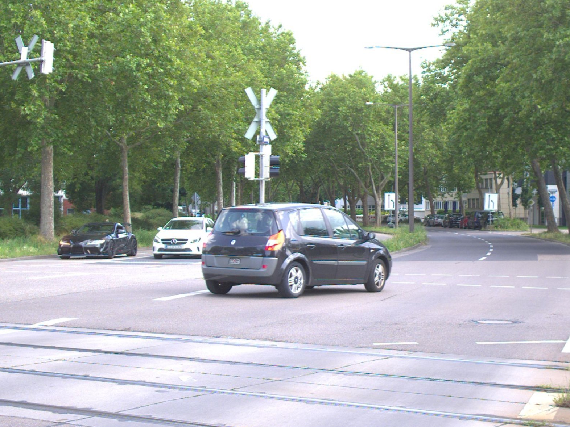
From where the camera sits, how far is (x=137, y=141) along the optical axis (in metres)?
64.2

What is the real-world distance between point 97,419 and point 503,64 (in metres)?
50.4

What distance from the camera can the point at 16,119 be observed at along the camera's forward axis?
57281mm

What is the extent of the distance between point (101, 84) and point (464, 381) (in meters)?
39.9

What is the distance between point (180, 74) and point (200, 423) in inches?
1604

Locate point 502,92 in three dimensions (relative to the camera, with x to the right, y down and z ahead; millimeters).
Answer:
(10426, -5763, 59464)

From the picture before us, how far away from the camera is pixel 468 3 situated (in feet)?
239

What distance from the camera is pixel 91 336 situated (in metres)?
14.7

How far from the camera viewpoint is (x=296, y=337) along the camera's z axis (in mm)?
14653

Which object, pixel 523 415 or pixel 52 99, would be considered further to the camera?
pixel 52 99

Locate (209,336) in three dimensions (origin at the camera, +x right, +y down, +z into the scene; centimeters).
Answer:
(-91, 147, 1493)

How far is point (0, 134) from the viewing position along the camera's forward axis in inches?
2299

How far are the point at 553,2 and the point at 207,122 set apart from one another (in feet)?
75.3

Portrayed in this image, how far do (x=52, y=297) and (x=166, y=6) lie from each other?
3137cm

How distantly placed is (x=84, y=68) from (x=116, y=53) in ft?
5.77

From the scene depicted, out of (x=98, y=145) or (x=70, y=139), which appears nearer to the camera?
(x=70, y=139)

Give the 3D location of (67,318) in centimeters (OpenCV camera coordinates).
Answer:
(-297, 143, 1703)

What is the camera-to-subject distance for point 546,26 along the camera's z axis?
46396 mm

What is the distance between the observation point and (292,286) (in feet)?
67.0

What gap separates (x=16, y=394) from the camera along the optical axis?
401 inches

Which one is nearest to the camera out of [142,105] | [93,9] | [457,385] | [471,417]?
[471,417]

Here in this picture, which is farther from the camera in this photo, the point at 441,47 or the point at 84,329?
the point at 441,47

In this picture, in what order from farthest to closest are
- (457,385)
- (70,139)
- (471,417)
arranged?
1. (70,139)
2. (457,385)
3. (471,417)
